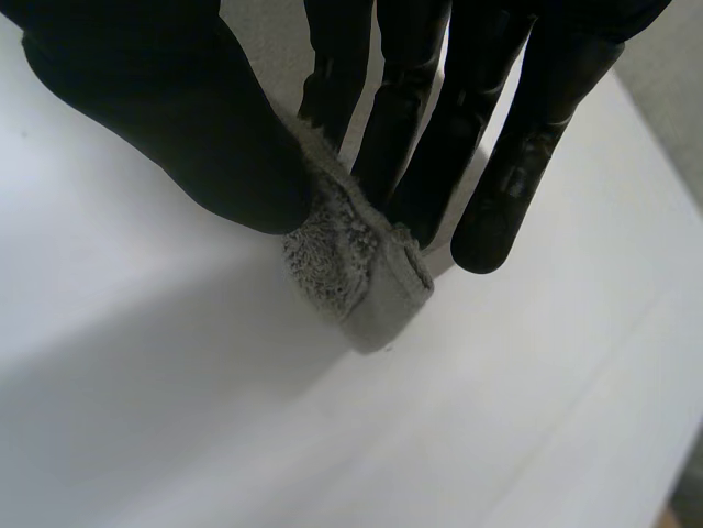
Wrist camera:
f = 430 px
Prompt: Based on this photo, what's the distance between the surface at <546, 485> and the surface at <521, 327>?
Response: 11.9 cm

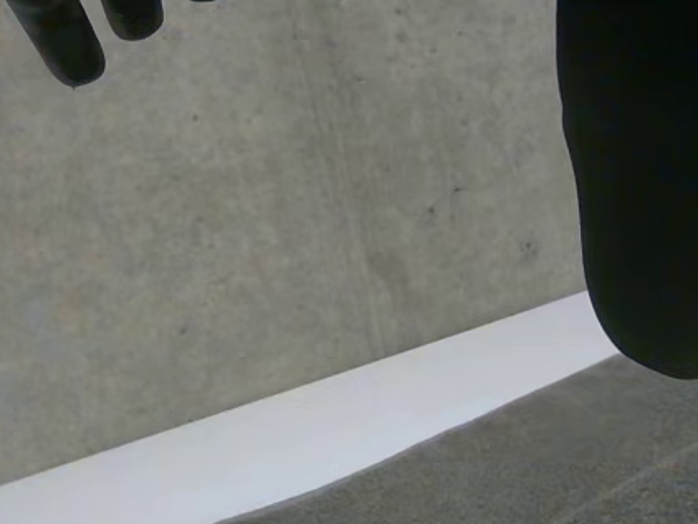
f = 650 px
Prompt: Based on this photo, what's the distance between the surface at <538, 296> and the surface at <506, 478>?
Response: 39.5 cm

